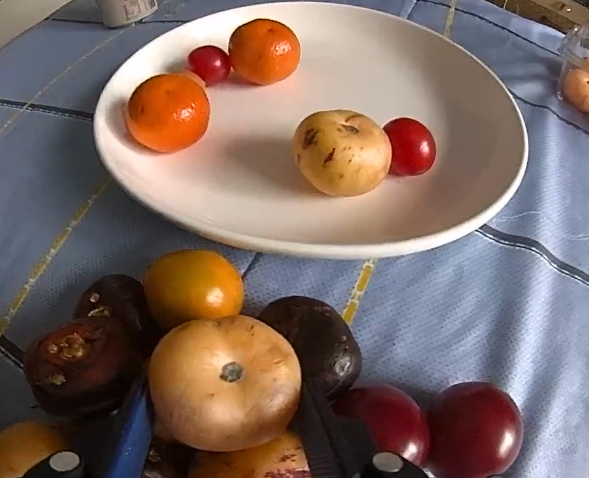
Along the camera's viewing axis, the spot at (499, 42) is 33.8cm out.
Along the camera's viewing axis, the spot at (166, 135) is 19.2cm out.
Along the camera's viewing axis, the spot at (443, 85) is 25.1cm out.
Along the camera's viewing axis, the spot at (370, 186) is 17.6cm out.
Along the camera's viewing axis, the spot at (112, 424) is 8.2cm out.
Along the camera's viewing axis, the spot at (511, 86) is 28.5cm out.
